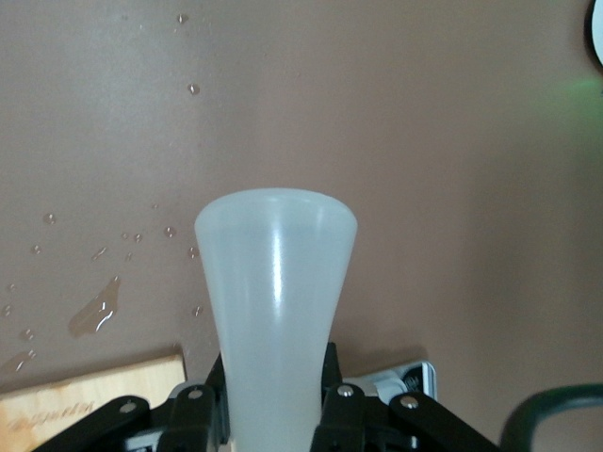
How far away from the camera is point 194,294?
0.385m

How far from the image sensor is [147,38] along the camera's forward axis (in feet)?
1.120

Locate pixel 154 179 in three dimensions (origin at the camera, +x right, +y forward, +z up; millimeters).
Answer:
(-147, 359, 48)

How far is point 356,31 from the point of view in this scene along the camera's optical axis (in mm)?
402

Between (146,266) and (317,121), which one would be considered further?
(317,121)

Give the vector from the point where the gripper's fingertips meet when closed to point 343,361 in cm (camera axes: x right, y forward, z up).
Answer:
(6.0, 28.4, -10.5)

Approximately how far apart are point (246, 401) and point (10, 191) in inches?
12.90

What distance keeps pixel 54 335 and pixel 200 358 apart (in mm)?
141

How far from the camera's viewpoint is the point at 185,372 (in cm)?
38.6

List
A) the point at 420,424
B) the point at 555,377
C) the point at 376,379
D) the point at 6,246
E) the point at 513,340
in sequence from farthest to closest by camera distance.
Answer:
the point at 555,377
the point at 513,340
the point at 376,379
the point at 6,246
the point at 420,424

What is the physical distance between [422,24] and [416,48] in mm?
28

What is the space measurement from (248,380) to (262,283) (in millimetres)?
34

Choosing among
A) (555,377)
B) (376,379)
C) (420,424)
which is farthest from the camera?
(555,377)

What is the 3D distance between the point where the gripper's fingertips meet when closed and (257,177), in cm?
25.5

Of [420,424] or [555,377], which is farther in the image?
[555,377]

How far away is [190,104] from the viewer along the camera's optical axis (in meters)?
0.361

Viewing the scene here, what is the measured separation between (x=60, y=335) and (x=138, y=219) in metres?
0.134

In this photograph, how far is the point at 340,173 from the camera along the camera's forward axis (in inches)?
16.41

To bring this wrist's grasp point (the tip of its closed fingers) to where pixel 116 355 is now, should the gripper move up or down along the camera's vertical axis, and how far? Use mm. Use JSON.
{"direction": "down", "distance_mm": 70}

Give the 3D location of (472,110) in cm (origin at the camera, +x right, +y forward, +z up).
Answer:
(21.5, 46.1, 14.9)

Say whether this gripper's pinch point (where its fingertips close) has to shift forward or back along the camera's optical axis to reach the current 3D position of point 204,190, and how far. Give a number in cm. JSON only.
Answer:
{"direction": "forward", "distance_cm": 21.1}

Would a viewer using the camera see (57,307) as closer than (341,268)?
No

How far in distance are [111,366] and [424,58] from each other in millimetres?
486

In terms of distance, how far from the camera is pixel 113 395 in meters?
0.355

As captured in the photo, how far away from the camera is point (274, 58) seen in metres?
0.379

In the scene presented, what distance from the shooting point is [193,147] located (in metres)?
0.367

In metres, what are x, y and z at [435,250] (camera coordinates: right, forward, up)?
(0.170, 0.469, -0.029)
